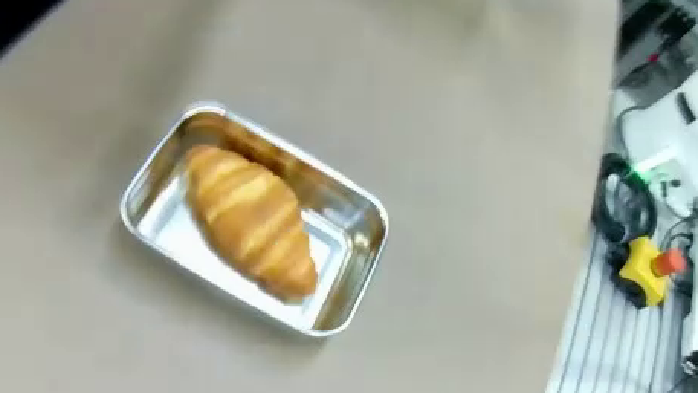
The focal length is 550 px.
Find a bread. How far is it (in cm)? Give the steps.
Location: (248, 211)
Edges: (187, 170), (314, 265)
Size in pixels = √((314 − 187)² + (265 − 170)²) = 159 px
True size ≈ 12.5 cm
Distance from the camera = focal length × true size ÷ size in pixels = 550 × 12.5 ÷ 159 = 43.2 cm
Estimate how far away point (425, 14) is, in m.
0.614
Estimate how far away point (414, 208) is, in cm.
50.8
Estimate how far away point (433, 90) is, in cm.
57.0
